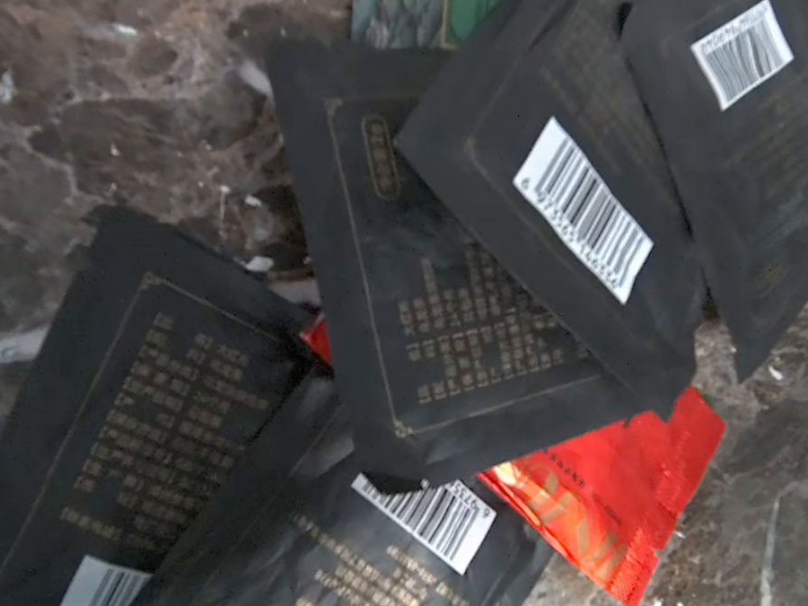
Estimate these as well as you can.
Operator: Give me a length estimate for the barcode label @ [557, 177].
Options: 0.29 m | 0.14 m | 0.03 m | 0.07 m
Robot: 0.03 m
Operator: Which one is closer up, the barcode label @ [557, 177] or the black tea bag @ [724, 31]?
Options: the barcode label | the black tea bag
Robot: the barcode label
